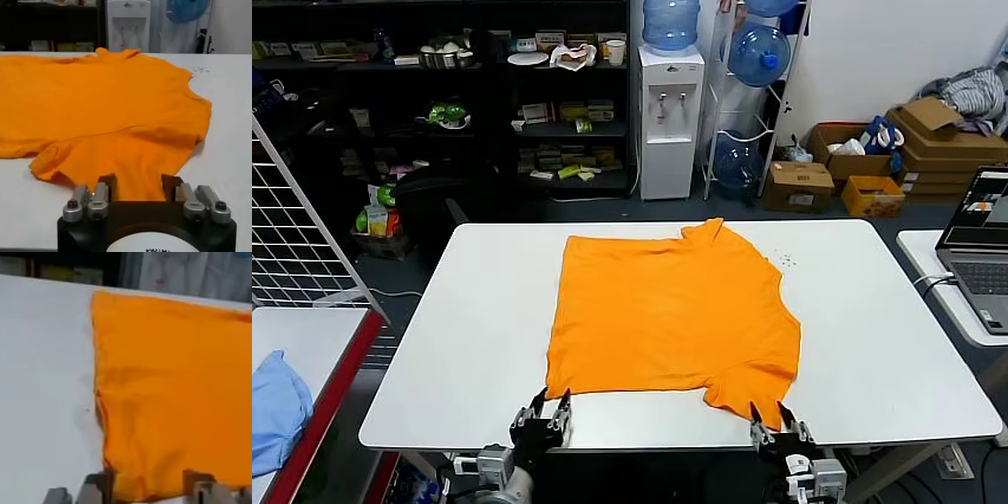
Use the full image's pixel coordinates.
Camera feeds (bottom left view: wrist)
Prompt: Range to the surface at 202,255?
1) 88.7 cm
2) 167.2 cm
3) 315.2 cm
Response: 2

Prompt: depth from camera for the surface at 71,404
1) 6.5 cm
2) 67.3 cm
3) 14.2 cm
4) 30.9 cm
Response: 4

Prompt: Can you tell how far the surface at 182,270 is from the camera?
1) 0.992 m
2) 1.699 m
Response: 2

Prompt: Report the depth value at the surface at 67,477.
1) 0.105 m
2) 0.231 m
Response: 2

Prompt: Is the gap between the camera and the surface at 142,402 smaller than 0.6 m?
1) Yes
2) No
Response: 1

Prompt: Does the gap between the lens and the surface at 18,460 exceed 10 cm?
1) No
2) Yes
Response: 2

